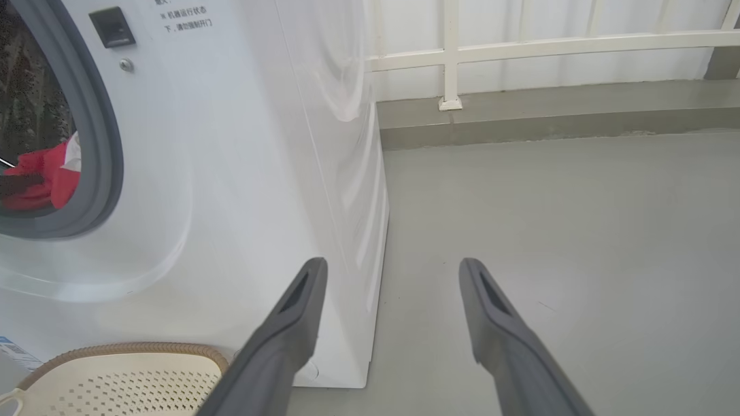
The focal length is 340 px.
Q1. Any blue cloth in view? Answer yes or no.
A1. no

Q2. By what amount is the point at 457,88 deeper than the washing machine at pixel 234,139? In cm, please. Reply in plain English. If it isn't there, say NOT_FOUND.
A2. Estimated 82.2 centimetres.

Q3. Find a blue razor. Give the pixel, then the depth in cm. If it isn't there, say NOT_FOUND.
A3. NOT_FOUND

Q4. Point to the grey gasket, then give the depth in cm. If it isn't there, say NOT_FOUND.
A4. 101,139, 26.6 centimetres

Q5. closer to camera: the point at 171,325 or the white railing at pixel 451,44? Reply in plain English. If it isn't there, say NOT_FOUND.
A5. Pretty sure it's the point at 171,325.

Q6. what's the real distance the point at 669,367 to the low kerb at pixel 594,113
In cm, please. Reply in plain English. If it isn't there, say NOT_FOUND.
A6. It comes to 74.0 centimetres.

